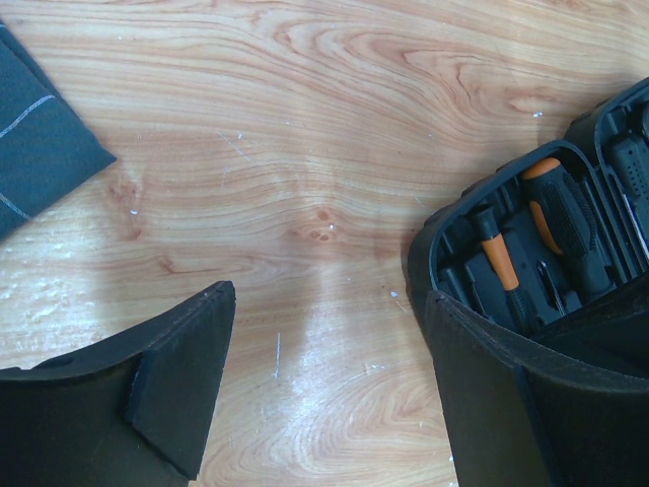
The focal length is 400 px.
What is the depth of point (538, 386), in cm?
6.8
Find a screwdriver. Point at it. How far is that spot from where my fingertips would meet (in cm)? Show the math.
Where the fingertips would meet: at (328, 296), depth ≈ 14.9 cm
Screwdriver: at (483, 218), depth ≈ 21.2 cm
Ahead = object depth - fingertip depth = 21.2 - 14.9 = 6.3 cm
Right of the fingertips ≈ 8.2 cm
Down from the fingertips ≈ -3.4 cm
Total distance = √(ahead² + right² + down²) = √(6.3² + 8.2² + (-3.4)²) = 10.9 cm
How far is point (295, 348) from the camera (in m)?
0.19
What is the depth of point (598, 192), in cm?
24.3
